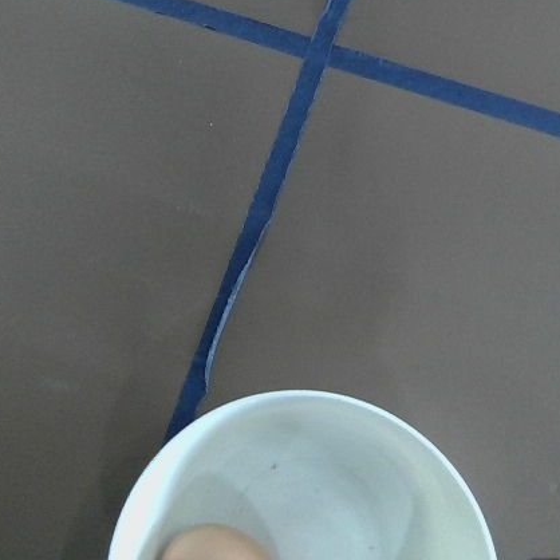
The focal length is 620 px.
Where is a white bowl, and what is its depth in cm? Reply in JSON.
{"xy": [322, 476], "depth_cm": 23.2}
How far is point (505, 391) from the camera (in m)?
0.242
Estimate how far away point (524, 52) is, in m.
0.260
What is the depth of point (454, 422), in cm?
24.1
